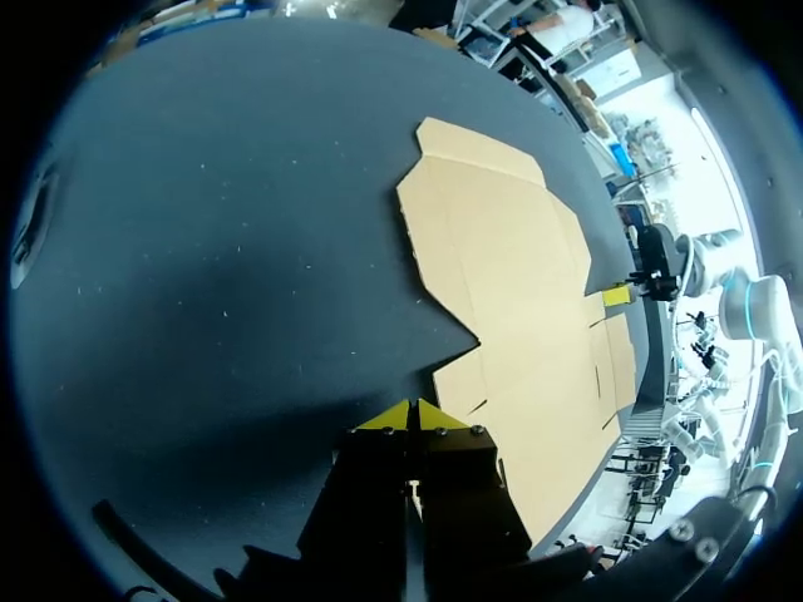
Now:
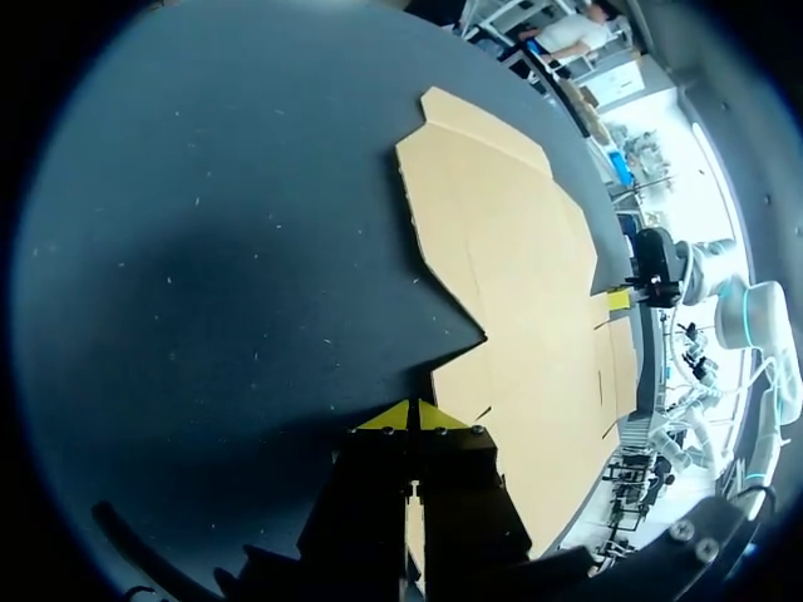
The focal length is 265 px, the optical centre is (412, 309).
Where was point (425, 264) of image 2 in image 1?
[425, 288]
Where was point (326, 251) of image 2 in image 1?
[346, 284]
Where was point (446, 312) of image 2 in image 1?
[444, 325]
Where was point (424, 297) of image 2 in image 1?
[425, 314]
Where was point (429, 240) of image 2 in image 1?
[428, 269]
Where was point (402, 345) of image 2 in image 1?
[408, 354]
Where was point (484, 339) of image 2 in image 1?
[478, 344]
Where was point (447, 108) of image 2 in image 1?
[441, 138]
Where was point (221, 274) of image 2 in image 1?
[265, 307]
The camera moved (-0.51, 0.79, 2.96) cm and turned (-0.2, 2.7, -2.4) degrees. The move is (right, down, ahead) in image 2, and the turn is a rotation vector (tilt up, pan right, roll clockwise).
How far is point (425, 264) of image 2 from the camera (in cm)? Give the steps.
Same point in image 1: (425, 288)
Lens distortion: small
With the camera's turn undone = (425, 288) rotated by (0.2, -2.7, 2.4) degrees = (413, 287)
Shift in y = 287 - 264 = 23 px
Pixels from centre = 287 - 309 = -22 px
Depth = (focal length · move down - pixels from centre · move ahead) / shift = (265 · 0.79 - (-22) · 2.96) / 23 = (209.35 - (-65.12)) / 23 = 274.47 / 23 = 11.9 cm
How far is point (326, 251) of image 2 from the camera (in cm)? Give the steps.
Same point in image 1: (346, 284)
Lens distortion: small
With the camera's turn undone = (346, 284) rotated by (0.2, -2.7, 2.4) degrees = (334, 280)
Shift in y = 280 - 251 = 29 px
Pixels from centre = 280 - 309 = -29 px
Depth = (focal length · move down - pixels from centre · move ahead) / shift = (265 · 0.79 - (-29) · 2.96) / 29 = (209.35 - (-85.84)) / 29 = 295.19 / 29 = 10.2 cm
